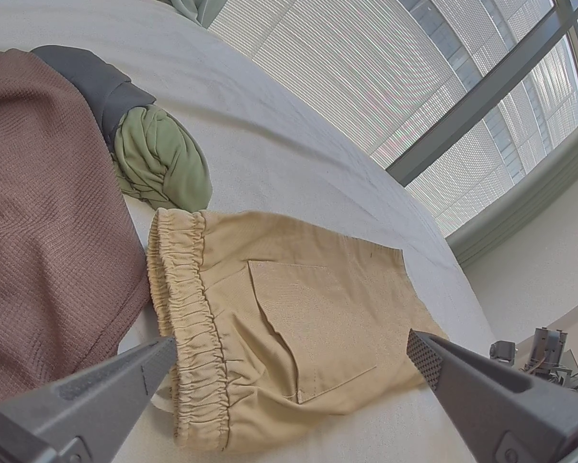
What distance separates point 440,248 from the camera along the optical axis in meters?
1.016

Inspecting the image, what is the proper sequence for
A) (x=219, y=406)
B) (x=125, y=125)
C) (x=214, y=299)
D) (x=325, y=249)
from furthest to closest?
(x=325, y=249)
(x=125, y=125)
(x=214, y=299)
(x=219, y=406)

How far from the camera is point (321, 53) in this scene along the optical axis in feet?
3.246

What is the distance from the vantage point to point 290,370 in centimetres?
15.8

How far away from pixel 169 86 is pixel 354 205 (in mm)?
449

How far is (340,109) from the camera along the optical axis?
1198mm

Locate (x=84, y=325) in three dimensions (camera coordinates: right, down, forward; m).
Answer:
(-0.105, 0.050, 0.100)

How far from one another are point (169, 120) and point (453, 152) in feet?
5.545

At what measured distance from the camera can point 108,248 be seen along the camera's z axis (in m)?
0.135

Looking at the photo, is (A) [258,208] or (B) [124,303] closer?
(B) [124,303]

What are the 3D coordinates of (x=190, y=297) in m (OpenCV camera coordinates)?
(-0.061, 0.042, 0.145)

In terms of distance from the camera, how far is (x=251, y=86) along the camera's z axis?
62.7 cm

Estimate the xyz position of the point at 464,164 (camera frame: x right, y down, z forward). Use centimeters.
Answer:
(120.5, -44.4, 143.8)

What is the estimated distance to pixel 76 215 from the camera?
0.126 metres

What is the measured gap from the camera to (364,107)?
3.909ft

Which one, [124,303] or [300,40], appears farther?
[300,40]

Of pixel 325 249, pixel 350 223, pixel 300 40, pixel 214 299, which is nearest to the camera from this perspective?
pixel 214 299

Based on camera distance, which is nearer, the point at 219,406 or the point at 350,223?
the point at 219,406

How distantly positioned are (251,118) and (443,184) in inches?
62.89

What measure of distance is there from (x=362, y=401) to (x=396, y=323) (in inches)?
6.46

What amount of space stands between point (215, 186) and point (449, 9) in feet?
4.703

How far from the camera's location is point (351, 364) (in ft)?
0.669

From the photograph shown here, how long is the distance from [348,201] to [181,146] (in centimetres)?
41.0
